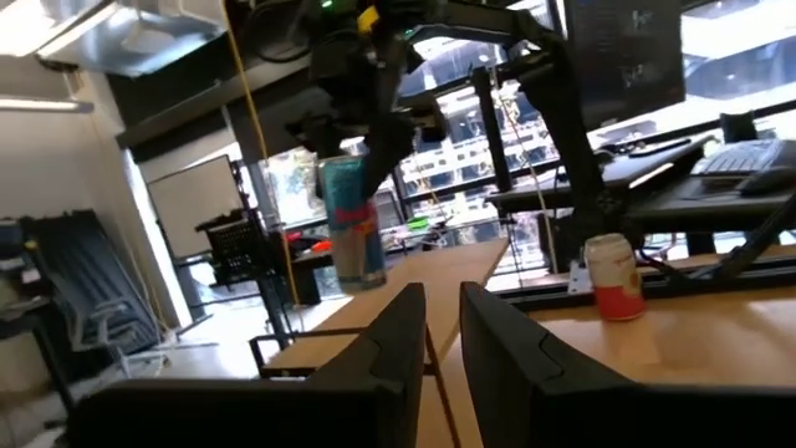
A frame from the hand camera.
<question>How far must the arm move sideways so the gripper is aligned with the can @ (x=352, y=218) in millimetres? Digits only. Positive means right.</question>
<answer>-58</answer>
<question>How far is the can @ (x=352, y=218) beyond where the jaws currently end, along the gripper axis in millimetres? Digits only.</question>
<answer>270</answer>
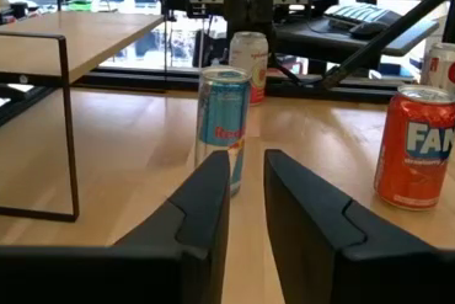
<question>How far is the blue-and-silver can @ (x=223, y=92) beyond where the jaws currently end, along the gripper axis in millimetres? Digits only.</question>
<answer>261</answer>
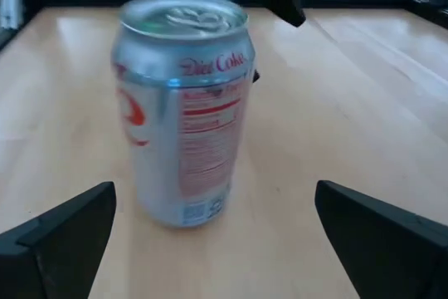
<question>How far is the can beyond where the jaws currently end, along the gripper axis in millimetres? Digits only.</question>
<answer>15</answer>
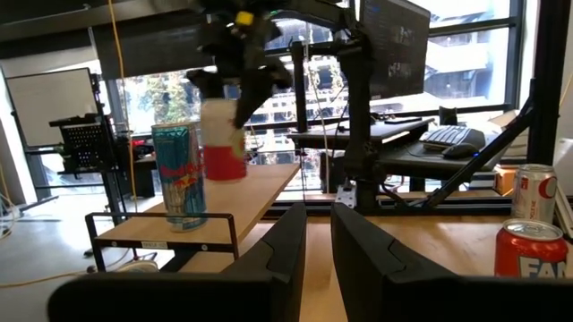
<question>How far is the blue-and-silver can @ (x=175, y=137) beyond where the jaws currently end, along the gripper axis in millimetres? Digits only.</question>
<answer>234</answer>
